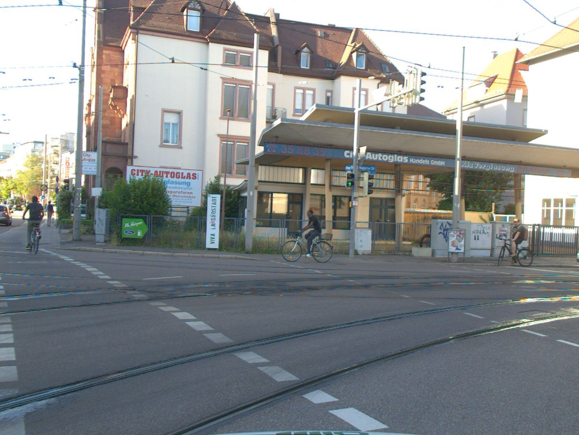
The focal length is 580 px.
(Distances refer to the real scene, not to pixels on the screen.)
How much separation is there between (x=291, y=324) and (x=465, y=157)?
2074 cm

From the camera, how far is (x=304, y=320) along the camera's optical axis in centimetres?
851

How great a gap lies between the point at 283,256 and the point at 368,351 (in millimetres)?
15436

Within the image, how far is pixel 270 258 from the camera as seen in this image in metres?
21.0

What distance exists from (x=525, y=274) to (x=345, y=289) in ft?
26.2

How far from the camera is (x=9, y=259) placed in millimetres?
16169

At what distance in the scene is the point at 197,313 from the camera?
849 cm

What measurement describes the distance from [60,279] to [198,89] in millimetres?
30951

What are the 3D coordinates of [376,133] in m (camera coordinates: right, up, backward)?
(3.55, 3.26, -23.91)

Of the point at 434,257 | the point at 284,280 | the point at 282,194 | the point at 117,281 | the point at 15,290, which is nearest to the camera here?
the point at 15,290

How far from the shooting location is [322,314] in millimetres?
9084

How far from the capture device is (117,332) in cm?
703

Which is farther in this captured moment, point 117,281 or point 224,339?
point 117,281

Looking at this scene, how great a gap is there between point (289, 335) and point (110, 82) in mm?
41219

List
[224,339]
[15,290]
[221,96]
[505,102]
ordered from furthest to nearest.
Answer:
[505,102] > [221,96] > [15,290] > [224,339]

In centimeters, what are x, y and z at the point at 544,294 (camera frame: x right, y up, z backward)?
(550, -159, -1262)

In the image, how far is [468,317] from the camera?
368 inches

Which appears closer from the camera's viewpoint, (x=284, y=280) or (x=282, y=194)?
(x=284, y=280)

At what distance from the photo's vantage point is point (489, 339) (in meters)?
7.74

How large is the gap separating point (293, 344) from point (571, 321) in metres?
5.04

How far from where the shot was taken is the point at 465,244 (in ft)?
83.1

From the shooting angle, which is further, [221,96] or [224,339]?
[221,96]

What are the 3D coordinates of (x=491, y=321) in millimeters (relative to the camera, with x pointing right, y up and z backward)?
(3162, -1550, -9124)
